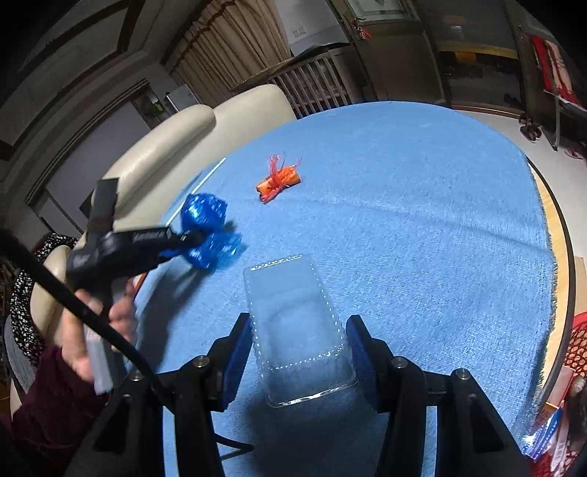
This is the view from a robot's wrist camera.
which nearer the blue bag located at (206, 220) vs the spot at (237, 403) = spot at (237, 403)
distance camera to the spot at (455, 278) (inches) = 5.5
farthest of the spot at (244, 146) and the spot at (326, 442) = spot at (244, 146)
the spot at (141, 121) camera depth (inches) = 114.2
